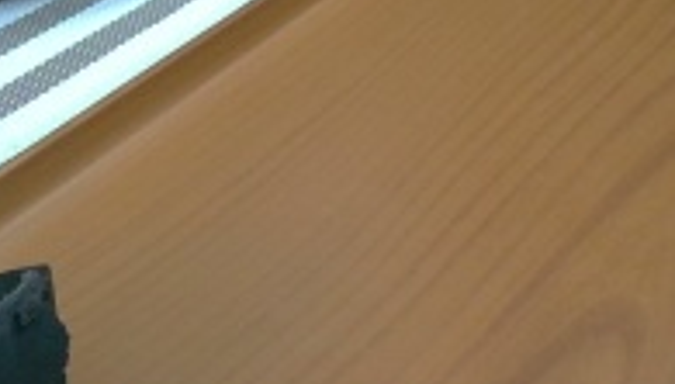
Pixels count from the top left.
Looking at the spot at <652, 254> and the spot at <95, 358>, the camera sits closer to the spot at <95, 358>.
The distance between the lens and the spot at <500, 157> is 22.2 cm.
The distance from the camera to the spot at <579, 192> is 21.5 cm.
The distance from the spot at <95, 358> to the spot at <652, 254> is 14.6 cm.
